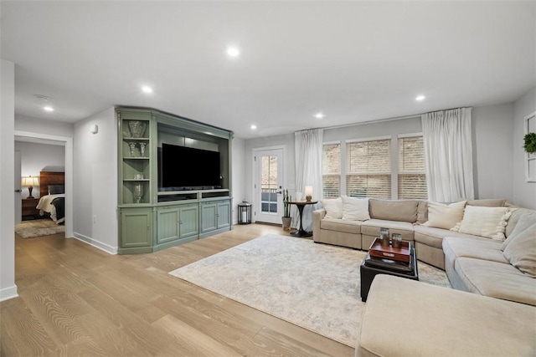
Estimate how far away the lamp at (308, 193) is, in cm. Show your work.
Opposite edges: (308, 185), (308, 202)
True size ≈ 37.9 cm
Apparent size = 202 - 185 = 17 px
Focal length ≈ 220 px
Depth = focal length * true size / apparent size = 220 * 37.9 / 17 = 490.5 cm
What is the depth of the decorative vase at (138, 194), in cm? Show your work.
Opposite edges: (138, 182), (138, 203)
True size ≈ 36.3 cm
Apparent size = 203 - 182 = 21 px
Depth = focal length * true size / apparent size = 220 * 36.3 / 21 = 380.3 cm
